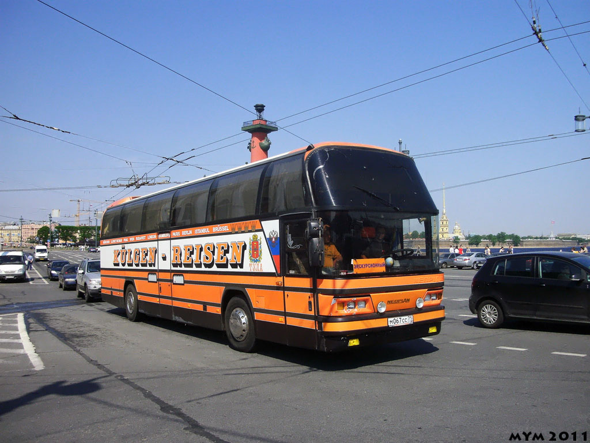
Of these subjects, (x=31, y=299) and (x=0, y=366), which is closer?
(x=0, y=366)

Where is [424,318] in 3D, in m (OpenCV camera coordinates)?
(2.10, 1.56, 8.27)

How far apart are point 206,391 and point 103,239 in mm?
12016

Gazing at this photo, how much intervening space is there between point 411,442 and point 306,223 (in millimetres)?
3722

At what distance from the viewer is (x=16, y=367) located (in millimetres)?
8539

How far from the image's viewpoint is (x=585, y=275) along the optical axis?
390 inches

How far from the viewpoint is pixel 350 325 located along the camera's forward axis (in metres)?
7.27

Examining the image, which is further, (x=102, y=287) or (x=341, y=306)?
(x=102, y=287)

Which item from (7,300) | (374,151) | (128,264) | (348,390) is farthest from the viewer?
(7,300)

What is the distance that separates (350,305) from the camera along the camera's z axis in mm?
7297

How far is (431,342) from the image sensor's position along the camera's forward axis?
390 inches

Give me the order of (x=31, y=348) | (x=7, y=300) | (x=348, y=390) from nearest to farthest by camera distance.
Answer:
1. (x=348, y=390)
2. (x=31, y=348)
3. (x=7, y=300)

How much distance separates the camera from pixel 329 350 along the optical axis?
24.0ft

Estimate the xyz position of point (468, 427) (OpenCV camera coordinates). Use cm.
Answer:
(171, 202, 502)

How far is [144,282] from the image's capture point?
13.8 metres

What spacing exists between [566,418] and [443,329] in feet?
21.3

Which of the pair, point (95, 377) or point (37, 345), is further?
point (37, 345)

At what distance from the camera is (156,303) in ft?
42.8

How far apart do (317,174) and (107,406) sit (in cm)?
421

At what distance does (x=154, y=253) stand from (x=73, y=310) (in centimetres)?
665

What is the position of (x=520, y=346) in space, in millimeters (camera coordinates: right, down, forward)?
(4079, 2266, 9227)

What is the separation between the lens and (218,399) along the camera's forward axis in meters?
6.31

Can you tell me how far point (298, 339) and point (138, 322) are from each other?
8.26 m
